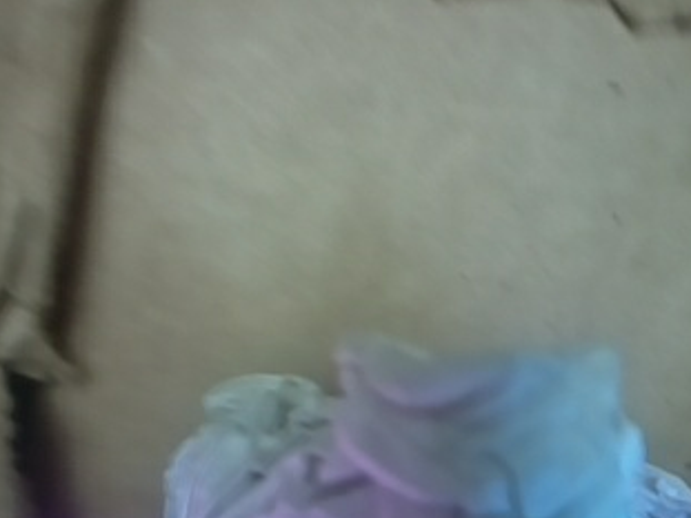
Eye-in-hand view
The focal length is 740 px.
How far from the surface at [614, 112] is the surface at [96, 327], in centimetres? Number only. 5.9
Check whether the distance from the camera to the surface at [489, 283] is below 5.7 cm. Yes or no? no
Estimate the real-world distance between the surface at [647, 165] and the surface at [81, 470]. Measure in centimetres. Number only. 6.8
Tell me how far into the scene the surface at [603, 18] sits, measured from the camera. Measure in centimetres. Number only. 7.7
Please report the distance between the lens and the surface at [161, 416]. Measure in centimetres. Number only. 7.7
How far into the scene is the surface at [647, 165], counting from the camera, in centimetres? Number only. 7.7
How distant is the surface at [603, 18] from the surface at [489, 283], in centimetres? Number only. 3.0
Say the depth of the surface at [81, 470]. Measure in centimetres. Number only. 7.7
